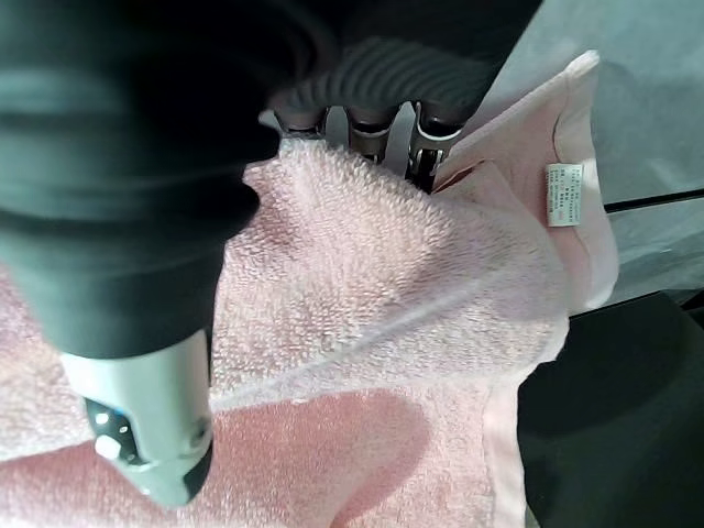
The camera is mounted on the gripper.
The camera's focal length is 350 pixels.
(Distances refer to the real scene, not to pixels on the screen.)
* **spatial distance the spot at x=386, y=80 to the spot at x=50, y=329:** 3.4 in
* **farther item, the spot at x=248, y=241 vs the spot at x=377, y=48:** the spot at x=248, y=241
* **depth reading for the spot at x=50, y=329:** 2.5 in
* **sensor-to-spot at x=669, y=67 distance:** 7.8 in
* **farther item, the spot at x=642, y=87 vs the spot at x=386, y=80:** the spot at x=642, y=87
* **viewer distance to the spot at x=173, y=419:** 3.1 in
